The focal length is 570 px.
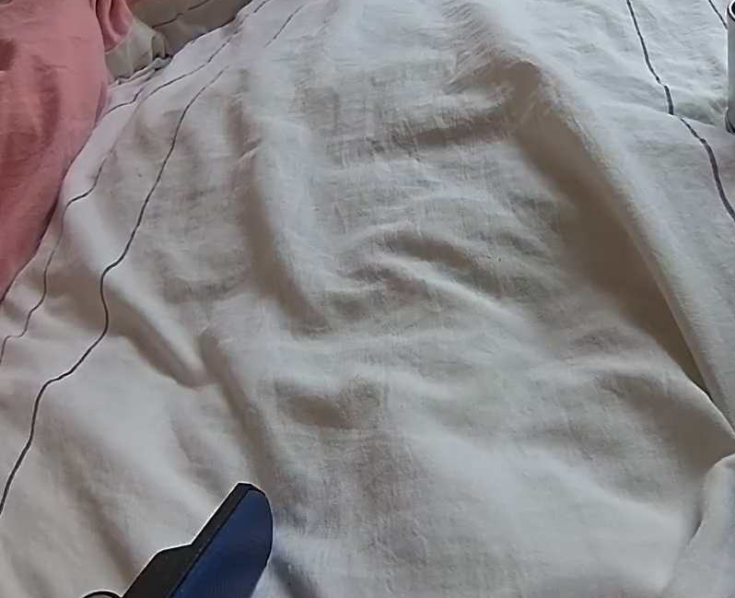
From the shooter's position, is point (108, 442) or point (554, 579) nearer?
point (554, 579)

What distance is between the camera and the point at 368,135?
0.212m

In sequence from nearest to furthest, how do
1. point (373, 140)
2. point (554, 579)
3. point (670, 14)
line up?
1. point (554, 579)
2. point (373, 140)
3. point (670, 14)

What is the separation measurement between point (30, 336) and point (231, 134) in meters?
0.125

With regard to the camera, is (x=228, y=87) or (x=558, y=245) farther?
(x=228, y=87)

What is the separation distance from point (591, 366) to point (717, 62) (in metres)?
0.192

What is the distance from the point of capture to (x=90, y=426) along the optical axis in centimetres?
15.3

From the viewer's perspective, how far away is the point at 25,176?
260mm

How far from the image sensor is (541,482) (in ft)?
0.338

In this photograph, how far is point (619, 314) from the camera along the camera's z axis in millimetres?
129

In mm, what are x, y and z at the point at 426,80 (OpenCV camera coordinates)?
(21, -90, 222)

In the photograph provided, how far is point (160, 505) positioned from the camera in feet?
0.415

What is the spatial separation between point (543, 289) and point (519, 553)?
0.071 metres

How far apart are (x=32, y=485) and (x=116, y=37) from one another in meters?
0.389

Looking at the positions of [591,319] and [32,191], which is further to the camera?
[32,191]

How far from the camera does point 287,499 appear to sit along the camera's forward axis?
118 mm

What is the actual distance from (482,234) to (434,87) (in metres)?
0.089

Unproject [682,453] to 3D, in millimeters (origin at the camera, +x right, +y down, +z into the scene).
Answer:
(62, 31, 98)

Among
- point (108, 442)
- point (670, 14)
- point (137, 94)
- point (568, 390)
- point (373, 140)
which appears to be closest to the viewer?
point (568, 390)

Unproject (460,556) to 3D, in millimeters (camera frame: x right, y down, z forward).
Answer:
(15, 46, 94)

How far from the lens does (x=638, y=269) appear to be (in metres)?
0.134

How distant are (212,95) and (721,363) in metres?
0.272

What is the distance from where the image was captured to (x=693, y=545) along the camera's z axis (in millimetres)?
82
